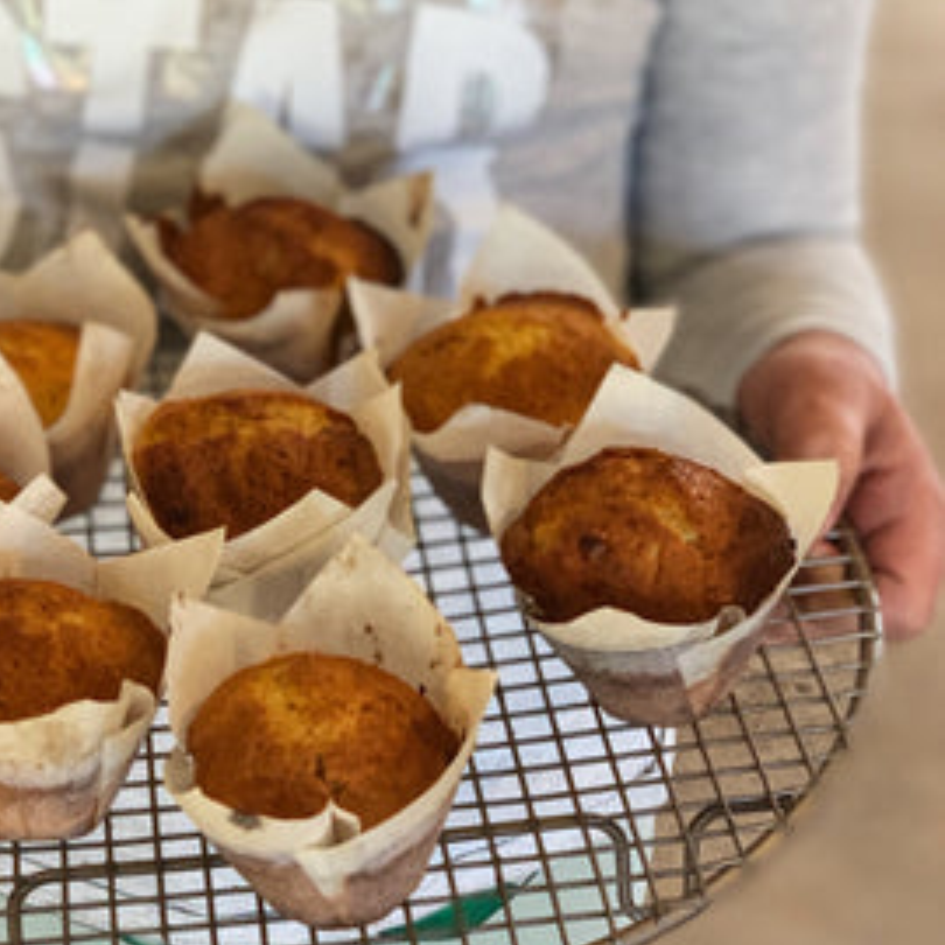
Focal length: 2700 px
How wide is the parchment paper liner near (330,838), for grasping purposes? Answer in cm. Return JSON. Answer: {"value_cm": 9.5}
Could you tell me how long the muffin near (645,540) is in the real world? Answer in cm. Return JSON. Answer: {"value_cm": 7.4}
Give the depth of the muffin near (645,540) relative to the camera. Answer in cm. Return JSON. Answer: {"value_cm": 68.9}
